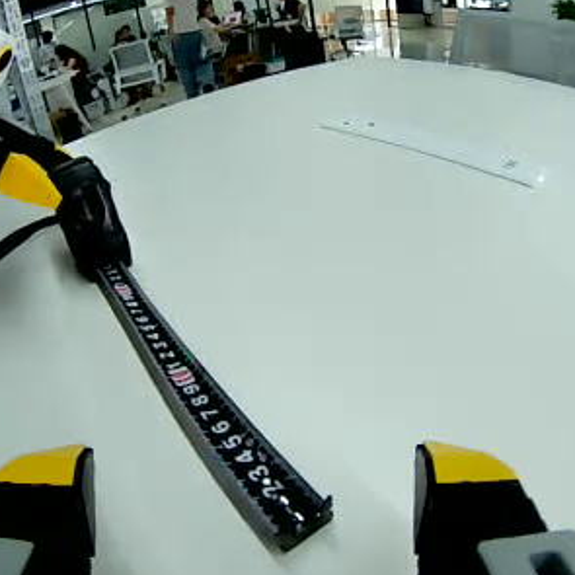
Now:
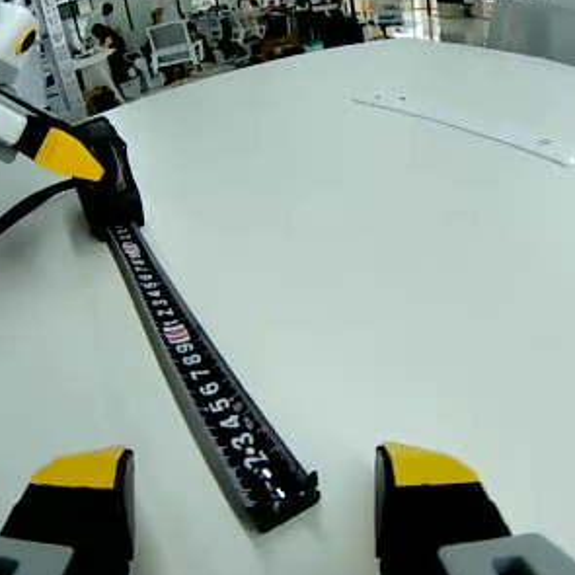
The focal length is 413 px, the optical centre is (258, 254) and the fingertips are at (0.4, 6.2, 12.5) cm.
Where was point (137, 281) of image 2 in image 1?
[135, 324]
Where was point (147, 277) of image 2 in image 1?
[143, 319]
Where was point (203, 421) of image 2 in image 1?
[220, 458]
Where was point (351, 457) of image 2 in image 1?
[356, 482]
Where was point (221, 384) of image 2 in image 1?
[231, 422]
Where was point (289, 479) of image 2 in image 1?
[305, 503]
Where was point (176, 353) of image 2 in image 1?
[184, 395]
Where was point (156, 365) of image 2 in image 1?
[165, 407]
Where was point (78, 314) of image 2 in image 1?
[74, 354]
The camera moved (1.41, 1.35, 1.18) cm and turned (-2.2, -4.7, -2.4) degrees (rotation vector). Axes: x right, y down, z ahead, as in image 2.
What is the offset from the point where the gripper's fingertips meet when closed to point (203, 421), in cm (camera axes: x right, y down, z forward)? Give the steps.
Same point in image 1: (220, 458)
Lens distortion: noticeable, but triangulation still works here
Without the rotation = (220, 458) rotated by (2.2, 4.7, 2.4) degrees = (246, 437)
Parallax in x = 246 − 203 = 43 px
Pixels from centre = 246 − 258 = -12 px
Depth = (focal length × move right − pixels from centre × move ahead) ÷ parallax = (413 × 1.41 − (-12) × 1.18) ÷ 43 = (582.33 − (-14.16)) ÷ 43 = 596.49 ÷ 43 = 13.9 cm
Right of the camera ≈ -2.0 cm
Down from the camera ≈ 6.0 cm
From the fingertips = (right, down, depth) − fingertips = (-2.0, 6.0, 13.9) − (0.4, 6.2, 12.5) = (-2.4, -0.2, 1.4) cm
Between the fingers? maybe
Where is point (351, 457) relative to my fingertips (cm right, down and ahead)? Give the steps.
Same point in image 1: (356, 482)
Lens distortion: too large to triangulate
Estimated depth ≈ 13.5 cm
Right of the camera ≈ 3.4 cm
Down from the camera ≈ 7.4 cm
From the fingertips = (right, down, depth) − fingertips = (3.4, 7.4, 13.5) − (0.4, 6.2, 12.5) = (3.0, 1.2, 1.0) cm
Between the fingers? maybe
